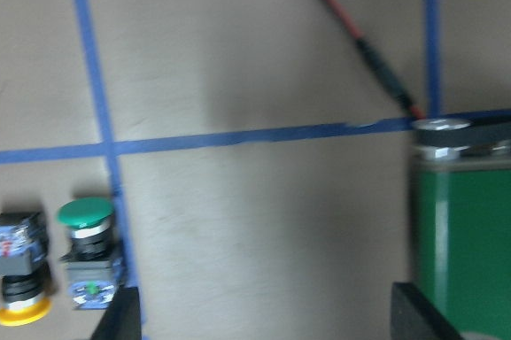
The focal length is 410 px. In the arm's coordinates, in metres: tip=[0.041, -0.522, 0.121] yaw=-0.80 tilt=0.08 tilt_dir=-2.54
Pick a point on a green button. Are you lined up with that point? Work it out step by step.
Green button: pixel (82, 213)
Where the gripper would land: (251, 192)
Error right in the picture ≈ -0.118 m
Error up in the picture ≈ -0.010 m
Picture right, in the arm's axes = (cos(yaw), sin(yaw)) = (cos(-0.80), sin(-0.80)) = (0.697, -0.717)
Picture up, in the arm's axes = (-sin(yaw), cos(yaw)) = (0.717, 0.697)
Move = error right · picture right + error up · picture up = -0.118 · (0.697, -0.717) + (-0.010) · (0.717, 0.697) = (-0.089, 0.078) m
Target = tip + move = (0.041, -0.522) + (-0.089, 0.078) = (-0.048, -0.444) m
Distance to move = √((-0.089)² + 0.078²) = 0.118 m
Lined up (within 0.02 m)? 0.118 ≥ 0.02, so no
